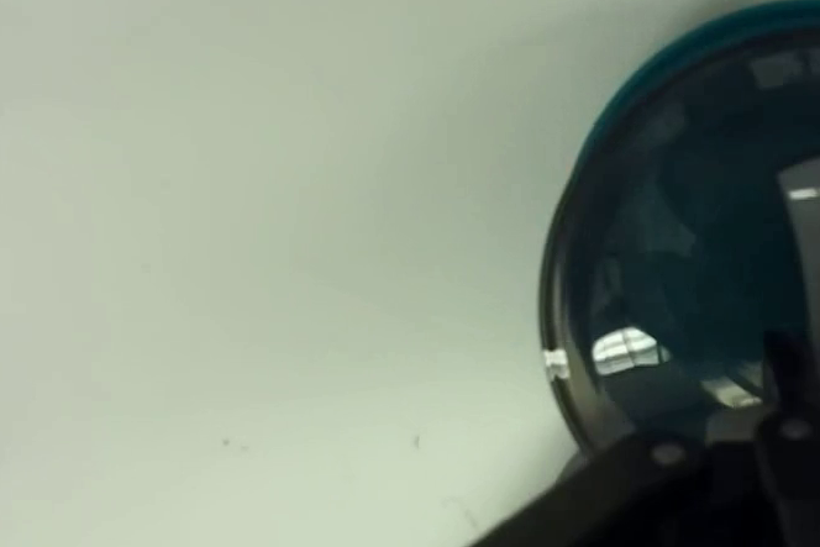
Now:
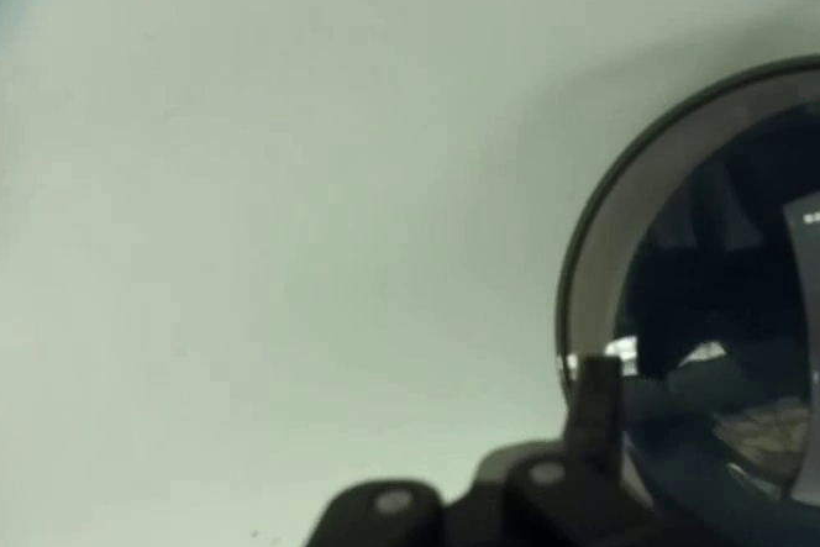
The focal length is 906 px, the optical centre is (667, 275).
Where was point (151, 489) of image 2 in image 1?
[123, 401]
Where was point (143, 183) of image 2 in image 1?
[107, 102]
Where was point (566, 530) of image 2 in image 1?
on the gripper
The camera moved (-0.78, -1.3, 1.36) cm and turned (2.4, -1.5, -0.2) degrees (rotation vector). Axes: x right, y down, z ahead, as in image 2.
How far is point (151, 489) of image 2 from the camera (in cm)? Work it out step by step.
In image 1: (123, 401)
Lens distortion: small
With the camera's turn undone = (123, 401) rotated by (-2.4, 1.5, 0.2) degrees = (151, 436)
Parallax in y = 436 - 489 = -53 px
Pixels from centre = 436 - 275 = 161 px
Depth = (focal length · move down - pixels from centre · move ahead) / parallax = (906 · (-1.3) - 161 · 1.36) / (-53) = (-1177.8 - 218.96) / (-53) = -1396.76 / (-53) = 26.4 cm
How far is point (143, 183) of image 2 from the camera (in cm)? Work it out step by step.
In image 1: (107, 102)
Lens distortion: small
With the camera's turn undone = (107, 102) rotated by (-2.4, 1.5, 0.2) degrees = (144, 142)
Parallax in y = 142 - 183 = -41 px
Pixels from centre = 142 - 275 = -133 px
Depth = (focal length · move down - pixels from centre · move ahead) / parallax = (906 · (-1.3) - (-133) · 1.36) / (-41) = (-1177.8 - (-180.88)) / (-41) = -996.92 / (-41) = 24.3 cm
